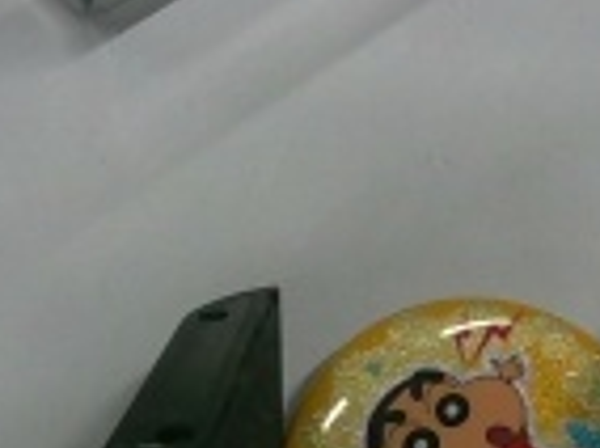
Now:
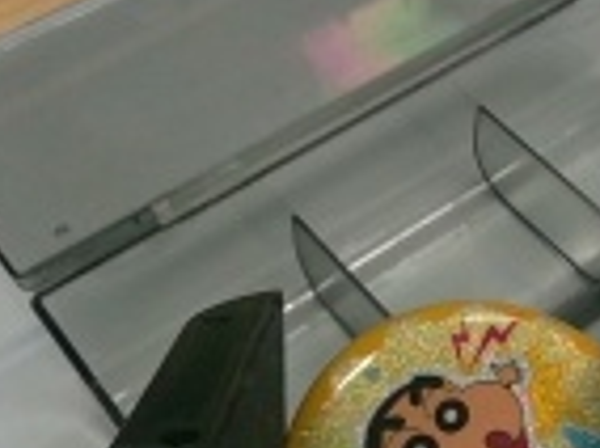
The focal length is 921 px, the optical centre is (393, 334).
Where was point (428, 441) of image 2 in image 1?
moved
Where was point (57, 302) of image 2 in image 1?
out of view
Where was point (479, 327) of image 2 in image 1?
moved
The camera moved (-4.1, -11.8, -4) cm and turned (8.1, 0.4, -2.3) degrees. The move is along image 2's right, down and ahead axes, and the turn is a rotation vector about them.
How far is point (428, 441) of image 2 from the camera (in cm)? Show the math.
Match in image 1: it moved, so can't triangulate
Estimated depth ≈ 9.1 cm
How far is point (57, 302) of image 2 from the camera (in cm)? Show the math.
Match in image 1: out of view, so can't triangulate
Estimated depth ≈ 18.8 cm
